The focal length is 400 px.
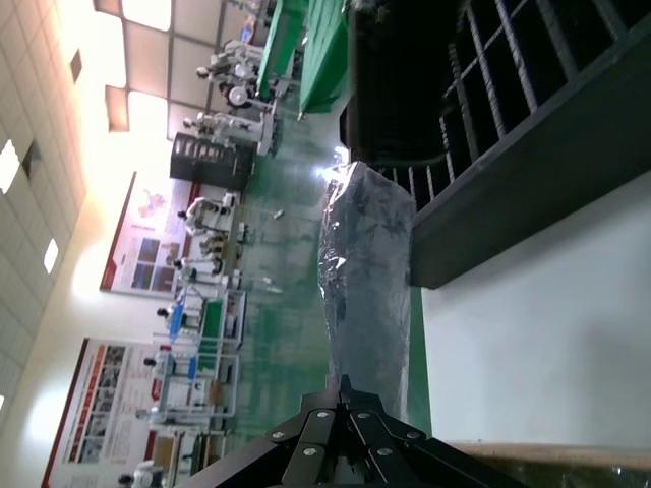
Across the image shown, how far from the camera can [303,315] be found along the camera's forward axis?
376.5 cm

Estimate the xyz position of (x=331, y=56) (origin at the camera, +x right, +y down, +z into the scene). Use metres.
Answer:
(0.035, -0.771, 1.651)

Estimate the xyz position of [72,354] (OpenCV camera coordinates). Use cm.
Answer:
(-414.4, 186.0, 655.0)

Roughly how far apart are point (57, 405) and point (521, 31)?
782.3 cm

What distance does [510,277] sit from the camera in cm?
51.1

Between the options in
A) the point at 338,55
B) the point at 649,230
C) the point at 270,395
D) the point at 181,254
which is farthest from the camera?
the point at 181,254

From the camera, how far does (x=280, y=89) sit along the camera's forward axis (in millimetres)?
5787

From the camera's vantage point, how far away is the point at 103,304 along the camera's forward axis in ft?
22.80

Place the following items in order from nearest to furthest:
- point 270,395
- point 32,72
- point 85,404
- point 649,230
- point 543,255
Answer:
1. point 649,230
2. point 543,255
3. point 270,395
4. point 32,72
5. point 85,404

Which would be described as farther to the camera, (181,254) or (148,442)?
(181,254)

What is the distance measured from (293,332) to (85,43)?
620.1 centimetres

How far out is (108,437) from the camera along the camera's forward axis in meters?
6.30

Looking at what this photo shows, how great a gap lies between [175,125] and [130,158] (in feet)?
3.90

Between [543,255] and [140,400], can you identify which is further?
[140,400]

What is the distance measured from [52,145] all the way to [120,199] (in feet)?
5.68

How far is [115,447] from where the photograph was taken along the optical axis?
629.4 cm

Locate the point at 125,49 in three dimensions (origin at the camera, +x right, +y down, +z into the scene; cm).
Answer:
(-359.7, -352.1, 721.0)

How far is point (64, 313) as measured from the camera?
264.44 inches

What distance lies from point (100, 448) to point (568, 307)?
24.996ft

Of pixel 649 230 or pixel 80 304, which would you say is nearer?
pixel 649 230

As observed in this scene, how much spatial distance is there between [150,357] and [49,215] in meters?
2.83

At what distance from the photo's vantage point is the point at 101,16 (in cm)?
676.8

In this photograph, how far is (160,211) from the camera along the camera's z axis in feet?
25.31
